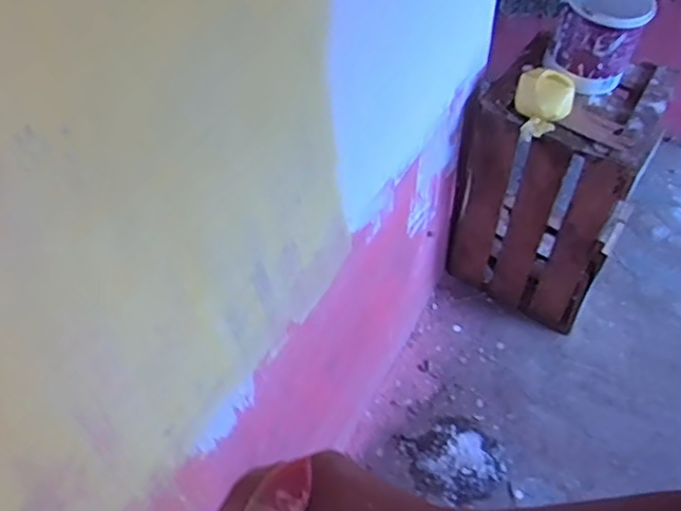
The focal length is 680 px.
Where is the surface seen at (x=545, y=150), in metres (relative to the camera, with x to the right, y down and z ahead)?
(0.391, -0.201, 1.274)

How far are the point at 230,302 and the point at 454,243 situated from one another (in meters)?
0.96

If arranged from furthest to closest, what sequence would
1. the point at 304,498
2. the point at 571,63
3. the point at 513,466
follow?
the point at 513,466, the point at 571,63, the point at 304,498

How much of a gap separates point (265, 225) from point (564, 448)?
1.02m

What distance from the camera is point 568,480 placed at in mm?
1444

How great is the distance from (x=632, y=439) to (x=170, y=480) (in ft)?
3.64

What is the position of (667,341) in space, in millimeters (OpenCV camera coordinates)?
(830, 218, 1676)

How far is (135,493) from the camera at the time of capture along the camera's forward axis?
29.55 inches

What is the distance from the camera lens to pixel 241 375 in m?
0.89

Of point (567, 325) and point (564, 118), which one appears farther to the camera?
point (567, 325)

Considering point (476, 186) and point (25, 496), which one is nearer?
point (25, 496)

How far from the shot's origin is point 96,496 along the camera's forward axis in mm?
696

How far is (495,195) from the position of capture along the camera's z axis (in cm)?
152.7

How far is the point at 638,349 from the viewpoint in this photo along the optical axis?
5.405 feet

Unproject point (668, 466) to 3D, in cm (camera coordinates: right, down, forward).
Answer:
(72.7, 46.7, 146.4)

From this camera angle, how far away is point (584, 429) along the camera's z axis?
152.0 cm

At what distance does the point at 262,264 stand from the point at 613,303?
3.954ft

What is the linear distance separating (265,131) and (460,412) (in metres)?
1.01

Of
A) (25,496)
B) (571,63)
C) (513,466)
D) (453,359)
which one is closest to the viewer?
(25,496)

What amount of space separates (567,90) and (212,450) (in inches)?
36.38

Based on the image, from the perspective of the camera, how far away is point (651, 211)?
189.9cm

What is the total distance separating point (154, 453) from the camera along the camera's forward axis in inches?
29.84

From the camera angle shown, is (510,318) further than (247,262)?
Yes
